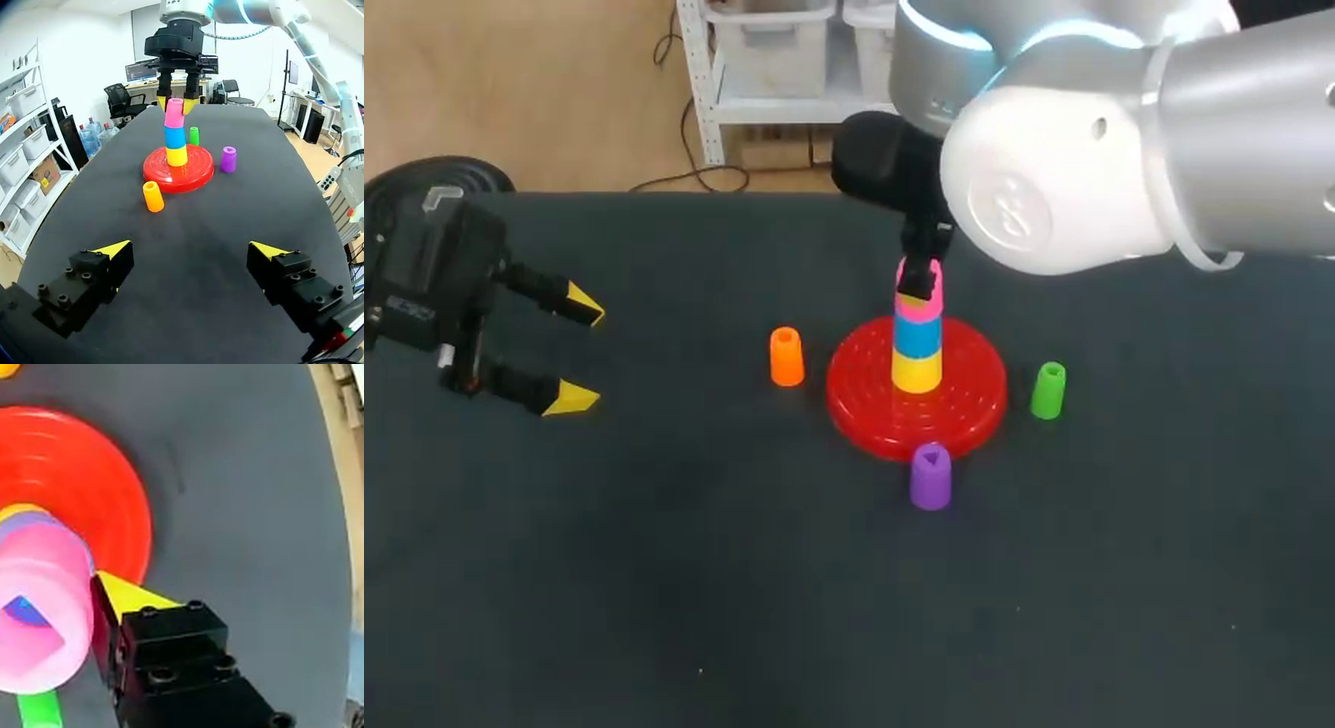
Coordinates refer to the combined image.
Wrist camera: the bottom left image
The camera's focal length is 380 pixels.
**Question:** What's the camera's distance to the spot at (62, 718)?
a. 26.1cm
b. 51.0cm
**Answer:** a. 26.1cm

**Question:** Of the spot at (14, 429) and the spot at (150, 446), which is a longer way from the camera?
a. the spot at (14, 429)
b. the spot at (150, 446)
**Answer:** b. the spot at (150, 446)

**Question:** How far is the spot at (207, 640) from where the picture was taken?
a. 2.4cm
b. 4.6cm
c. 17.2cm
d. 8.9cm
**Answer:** d. 8.9cm

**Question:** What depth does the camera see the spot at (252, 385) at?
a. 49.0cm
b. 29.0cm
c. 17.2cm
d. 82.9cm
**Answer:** b. 29.0cm

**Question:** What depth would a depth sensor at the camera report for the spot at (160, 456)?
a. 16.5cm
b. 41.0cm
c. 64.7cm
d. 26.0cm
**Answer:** d. 26.0cm

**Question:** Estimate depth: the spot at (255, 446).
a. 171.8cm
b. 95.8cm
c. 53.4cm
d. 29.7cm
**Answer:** d. 29.7cm

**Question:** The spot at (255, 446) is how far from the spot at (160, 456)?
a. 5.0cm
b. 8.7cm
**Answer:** b. 8.7cm

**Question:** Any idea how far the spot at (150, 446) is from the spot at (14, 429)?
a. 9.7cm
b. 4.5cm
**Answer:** a. 9.7cm

